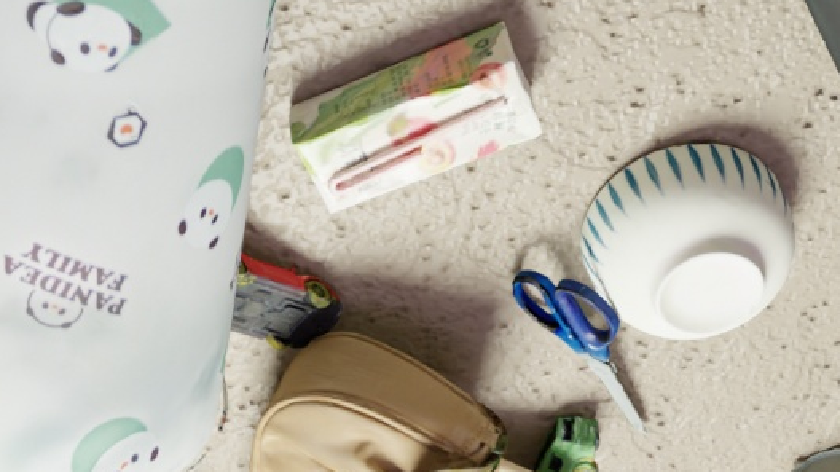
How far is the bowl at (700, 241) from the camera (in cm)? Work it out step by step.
Opposite edges: (579, 241), (794, 241)
Physical size parallel to the image plane ~ 12.0 cm
Apparent size = 794 - 579 = 215 px
Focal length ~ 1460 px
Depth = focal length * physical size / apparent size = 1460 * 12.0 / 215 = 81.5 cm
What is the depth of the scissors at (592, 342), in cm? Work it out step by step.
Opposite edges: (511, 282), (643, 423)
Physical size parallel to the image plane ~ 11.7 cm
Apparent size = sqrt((643 - 511)**2 + (423 - 282)**2) = 193 px
Depth = focal length * physical size / apparent size = 1460 * 11.7 / 193 = 88.5 cm
